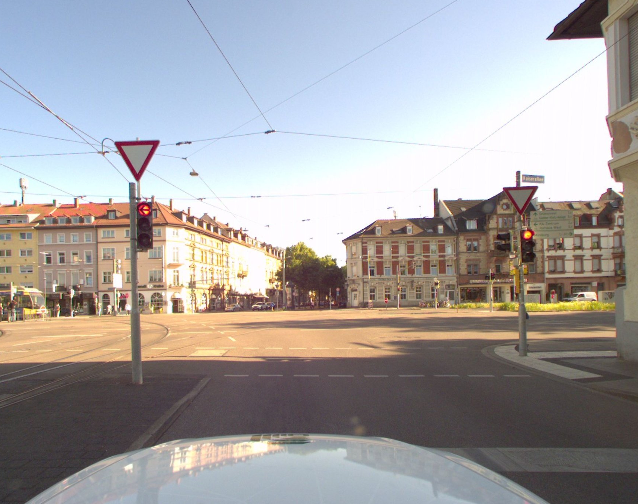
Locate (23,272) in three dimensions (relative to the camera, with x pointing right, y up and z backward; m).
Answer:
(-49.92, -3.13, -54.72)

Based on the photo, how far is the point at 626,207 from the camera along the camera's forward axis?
852cm

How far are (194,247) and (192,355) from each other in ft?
183

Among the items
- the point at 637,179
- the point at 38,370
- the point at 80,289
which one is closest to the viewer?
the point at 38,370

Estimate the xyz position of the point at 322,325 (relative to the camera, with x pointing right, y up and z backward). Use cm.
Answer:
(8, -389, -1911)

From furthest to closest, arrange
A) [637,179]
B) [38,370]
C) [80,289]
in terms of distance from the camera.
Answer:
[80,289]
[637,179]
[38,370]

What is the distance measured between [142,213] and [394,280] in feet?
182

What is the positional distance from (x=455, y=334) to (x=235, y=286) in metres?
66.8

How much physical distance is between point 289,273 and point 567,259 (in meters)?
45.2

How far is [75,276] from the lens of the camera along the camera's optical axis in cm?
5387

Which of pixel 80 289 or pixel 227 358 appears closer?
pixel 227 358

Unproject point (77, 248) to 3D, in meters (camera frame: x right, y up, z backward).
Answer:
(-39.26, 0.71, -54.30)

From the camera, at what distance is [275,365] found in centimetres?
771

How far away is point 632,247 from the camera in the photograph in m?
8.34

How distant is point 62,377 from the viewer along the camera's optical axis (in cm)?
620

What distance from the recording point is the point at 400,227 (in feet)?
205

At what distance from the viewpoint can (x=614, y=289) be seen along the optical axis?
8.57 metres

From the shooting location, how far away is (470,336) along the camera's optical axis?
14.0 meters

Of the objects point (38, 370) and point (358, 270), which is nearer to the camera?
point (38, 370)

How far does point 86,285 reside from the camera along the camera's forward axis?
2123 inches

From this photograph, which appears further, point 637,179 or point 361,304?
point 361,304

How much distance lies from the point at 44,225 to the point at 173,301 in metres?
24.0

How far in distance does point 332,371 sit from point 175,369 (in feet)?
10.6
